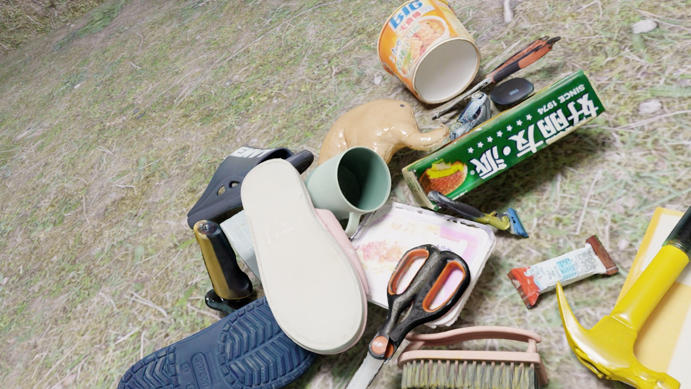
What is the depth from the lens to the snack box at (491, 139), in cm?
63.9
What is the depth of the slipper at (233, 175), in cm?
76.4
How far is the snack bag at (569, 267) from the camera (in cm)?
53.9
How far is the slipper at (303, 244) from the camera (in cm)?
59.6
